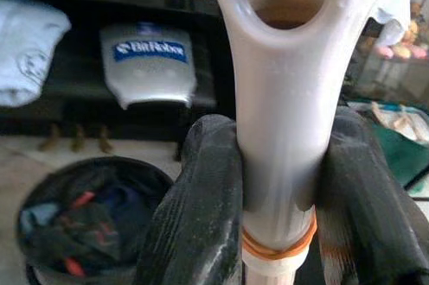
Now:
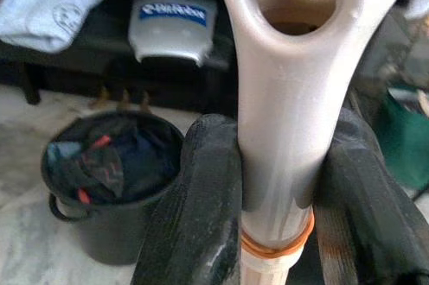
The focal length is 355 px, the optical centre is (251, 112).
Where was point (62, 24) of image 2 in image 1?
[29, 74]
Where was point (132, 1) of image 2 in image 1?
[100, 39]
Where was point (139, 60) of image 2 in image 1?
[124, 107]
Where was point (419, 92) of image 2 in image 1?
[372, 102]
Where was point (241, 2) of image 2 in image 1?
moved
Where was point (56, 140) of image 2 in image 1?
[28, 204]
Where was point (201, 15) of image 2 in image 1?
[180, 51]
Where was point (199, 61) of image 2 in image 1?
[188, 102]
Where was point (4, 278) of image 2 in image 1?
out of view
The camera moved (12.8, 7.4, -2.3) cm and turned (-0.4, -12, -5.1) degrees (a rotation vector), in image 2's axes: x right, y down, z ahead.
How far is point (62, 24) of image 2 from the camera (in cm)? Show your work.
In image 1: (29, 74)
Lens distortion: small
With the camera's turn undone = (29, 74) rotated by (0.4, 12, 5.1) degrees = (125, 61)
Parallax in x = 125 - 62 = 63 px
Pixels from centre = 125 - 251 = -126 px
Depth = (focal length * move right - pixels from centre * move ahead) / parallax = (355 * 12.8 - (-126) * (-2.3)) / 63 = (4544 - 289.8) / 63 = 4254.2 / 63 = 67.5 cm
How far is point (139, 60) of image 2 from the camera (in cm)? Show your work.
In image 1: (124, 107)
Lens distortion: small
With the camera's turn undone = (124, 107) rotated by (0.4, 12, 5.1) degrees = (204, 97)
Parallax in x = 204 - 139 = 65 px
Pixels from centre = 204 - 251 = -47 px
Depth = (focal length * move right - pixels from centre * move ahead) / parallax = (355 * 12.8 - (-47) * (-2.3)) / 65 = (4544 - 108.1) / 65 = 4435.9 / 65 = 68.2 cm
